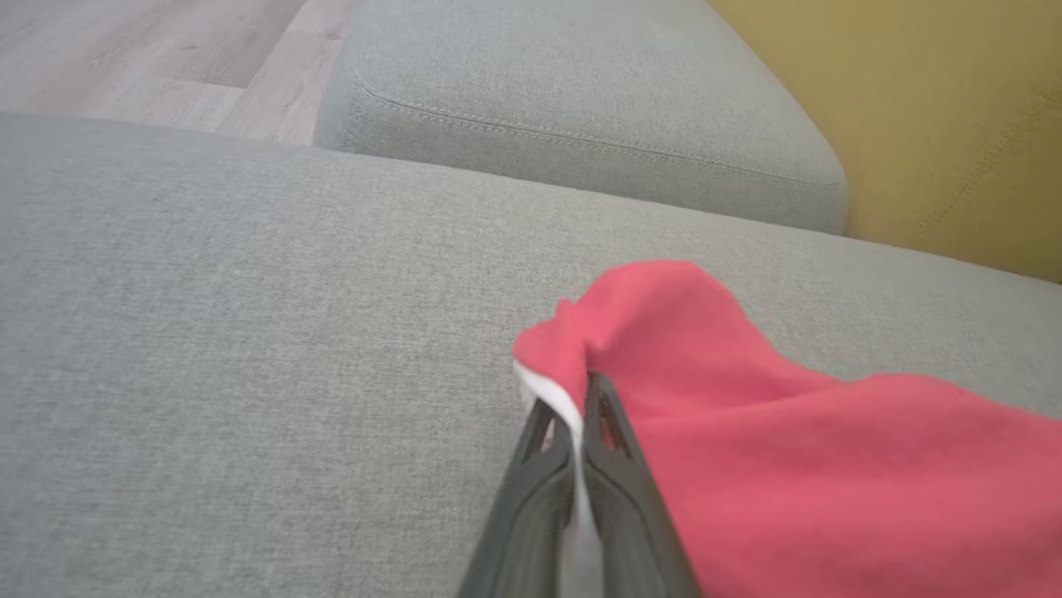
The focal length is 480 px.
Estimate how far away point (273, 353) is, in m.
0.168
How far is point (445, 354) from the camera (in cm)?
18.3
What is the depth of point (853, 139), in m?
0.587
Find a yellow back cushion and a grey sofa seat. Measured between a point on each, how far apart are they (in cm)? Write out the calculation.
Yellow back cushion: pixel (999, 86), depth ≈ 43.5 cm
Grey sofa seat: pixel (560, 76), depth ≈ 44.1 cm
Offset in the image plane ≈ 41.5 cm
Depth offset = 44.1 - 43.5 = 0.6 cm
Distance = √(offset in the image plane² + depth offset²) = √(41.5² + 0.6²) = 41.5 cm
